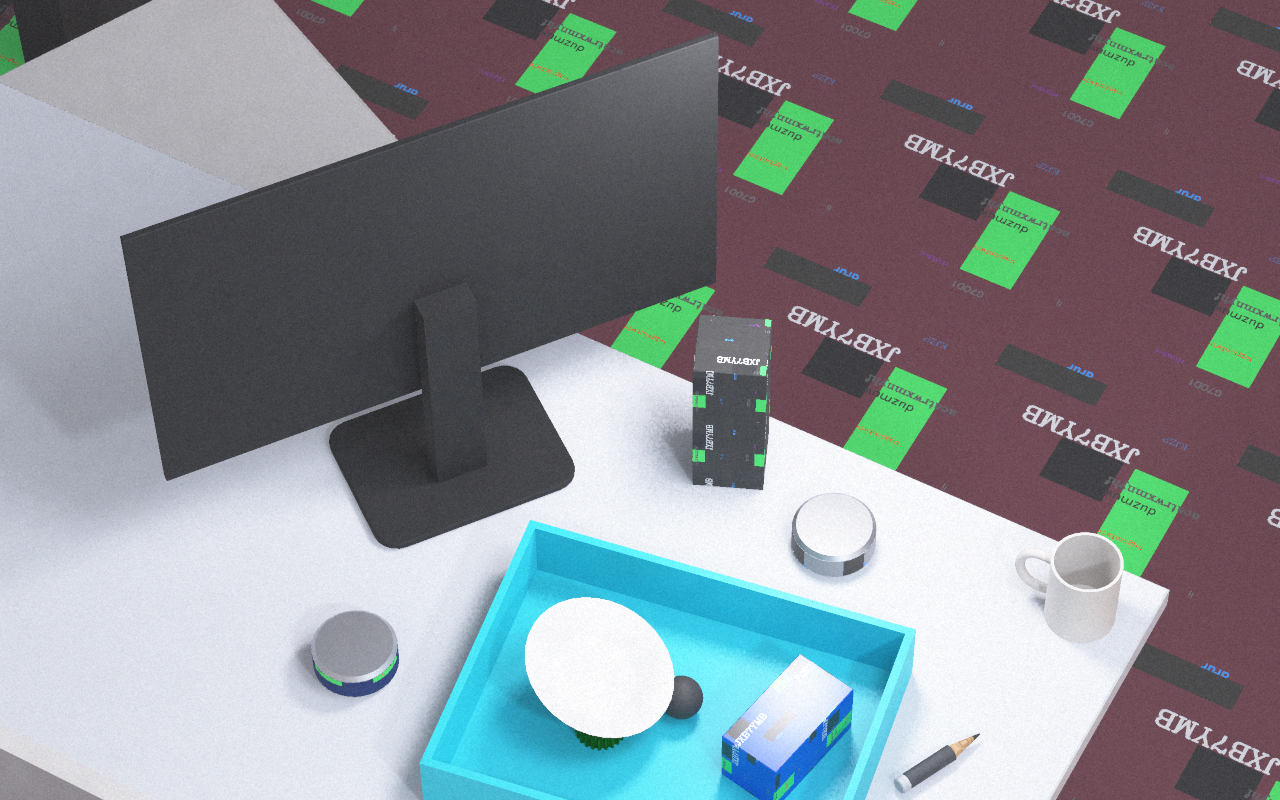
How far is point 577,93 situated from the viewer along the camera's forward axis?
3549mm

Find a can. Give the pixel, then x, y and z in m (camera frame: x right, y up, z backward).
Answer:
(355, 653), at (-0.279, -0.249, -3.721)

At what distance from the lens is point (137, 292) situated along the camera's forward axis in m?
3.492

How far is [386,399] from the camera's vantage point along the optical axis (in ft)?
12.393

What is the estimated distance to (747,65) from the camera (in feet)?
16.787

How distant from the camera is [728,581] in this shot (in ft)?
12.207

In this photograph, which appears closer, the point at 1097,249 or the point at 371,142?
the point at 371,142

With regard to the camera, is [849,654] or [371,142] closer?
[849,654]

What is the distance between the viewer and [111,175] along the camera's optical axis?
4144 mm

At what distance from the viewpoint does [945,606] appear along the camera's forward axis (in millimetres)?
3791

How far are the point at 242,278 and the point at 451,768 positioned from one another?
0.504 metres

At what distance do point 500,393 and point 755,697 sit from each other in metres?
0.453

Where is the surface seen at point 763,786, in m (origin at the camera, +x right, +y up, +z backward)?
(0.118, -0.369, -3.628)

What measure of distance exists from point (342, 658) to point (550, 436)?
35.1 cm

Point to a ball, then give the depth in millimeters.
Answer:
(685, 698), 3679 millimeters

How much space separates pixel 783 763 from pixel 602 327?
1336mm

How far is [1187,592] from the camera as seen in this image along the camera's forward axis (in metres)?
4.590

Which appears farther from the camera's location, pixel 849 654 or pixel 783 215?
pixel 783 215

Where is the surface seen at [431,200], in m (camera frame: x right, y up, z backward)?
(-0.196, 0.188, -3.575)
